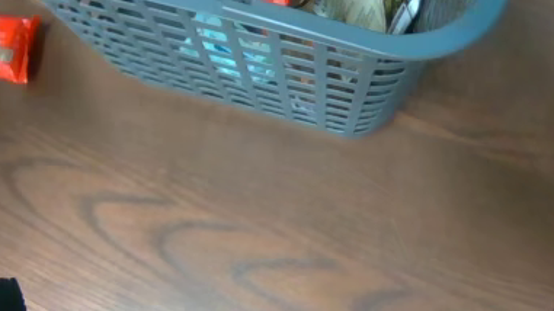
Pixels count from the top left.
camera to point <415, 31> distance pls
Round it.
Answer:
53 centimetres
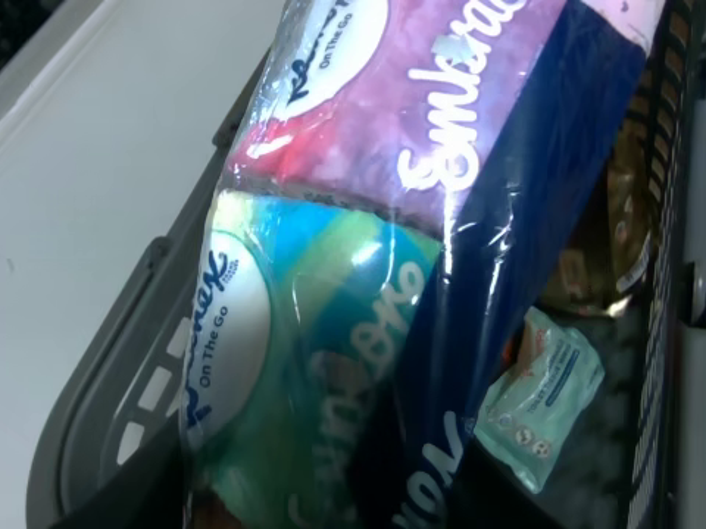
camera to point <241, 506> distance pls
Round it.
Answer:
7 centimetres
